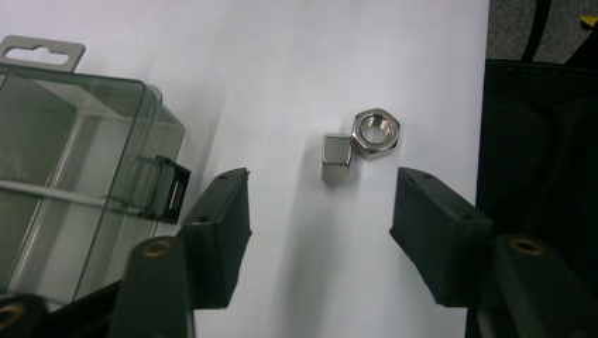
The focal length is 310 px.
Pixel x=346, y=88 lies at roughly sixteen centimetres from the camera.
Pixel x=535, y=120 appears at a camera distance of twenty-five centimetres.
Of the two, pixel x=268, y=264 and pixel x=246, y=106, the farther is pixel x=246, y=106.
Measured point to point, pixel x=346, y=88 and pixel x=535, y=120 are nineteen centimetres apart.
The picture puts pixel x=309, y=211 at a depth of fifteen centimetres.
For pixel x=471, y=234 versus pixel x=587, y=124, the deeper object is pixel x=587, y=124.
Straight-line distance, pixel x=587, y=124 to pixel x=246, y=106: twenty-six centimetres.
